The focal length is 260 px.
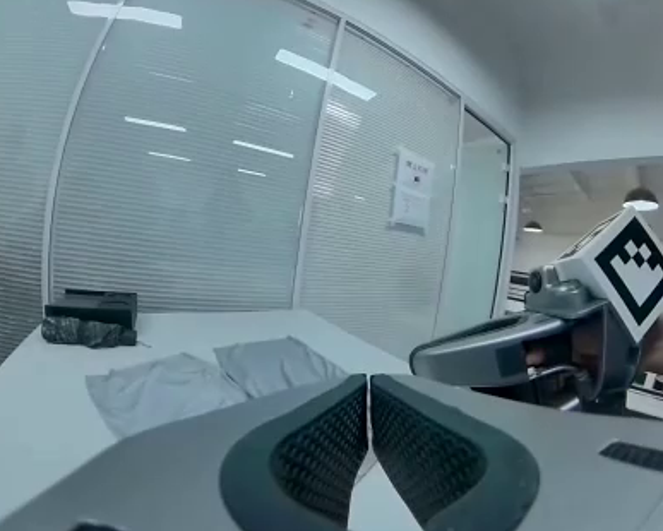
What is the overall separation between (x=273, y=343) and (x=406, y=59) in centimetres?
178.4

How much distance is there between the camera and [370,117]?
1.293 meters

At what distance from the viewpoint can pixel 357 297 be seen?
55.45 inches

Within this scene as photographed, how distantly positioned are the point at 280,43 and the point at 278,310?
4.156 ft

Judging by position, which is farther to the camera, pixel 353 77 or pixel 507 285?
pixel 507 285

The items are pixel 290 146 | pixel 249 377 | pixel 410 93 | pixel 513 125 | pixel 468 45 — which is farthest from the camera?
pixel 513 125

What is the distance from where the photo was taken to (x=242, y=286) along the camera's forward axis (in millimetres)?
1113

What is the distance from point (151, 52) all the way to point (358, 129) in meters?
1.041

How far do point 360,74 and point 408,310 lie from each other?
1.460 meters

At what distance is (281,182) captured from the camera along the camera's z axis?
1.126 m

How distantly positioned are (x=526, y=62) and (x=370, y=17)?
228.1 cm

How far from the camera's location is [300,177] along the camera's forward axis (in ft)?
3.814

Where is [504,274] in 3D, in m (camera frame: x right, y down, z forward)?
(1.653, 0.109, 2.165)

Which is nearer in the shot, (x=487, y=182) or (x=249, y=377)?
(x=249, y=377)

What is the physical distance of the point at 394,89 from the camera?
1.339 m

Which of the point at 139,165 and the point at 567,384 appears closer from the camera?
the point at 567,384

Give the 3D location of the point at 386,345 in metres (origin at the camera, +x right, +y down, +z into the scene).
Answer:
(0.334, 0.500, 1.554)

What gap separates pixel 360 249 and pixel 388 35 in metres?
1.378

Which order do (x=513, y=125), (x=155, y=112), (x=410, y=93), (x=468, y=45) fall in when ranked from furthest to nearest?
(x=513, y=125)
(x=468, y=45)
(x=410, y=93)
(x=155, y=112)

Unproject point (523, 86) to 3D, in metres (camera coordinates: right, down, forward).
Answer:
(2.093, -1.994, 2.029)

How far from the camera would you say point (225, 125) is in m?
0.972

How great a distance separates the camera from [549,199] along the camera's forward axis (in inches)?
148.88

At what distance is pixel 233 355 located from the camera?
668 mm
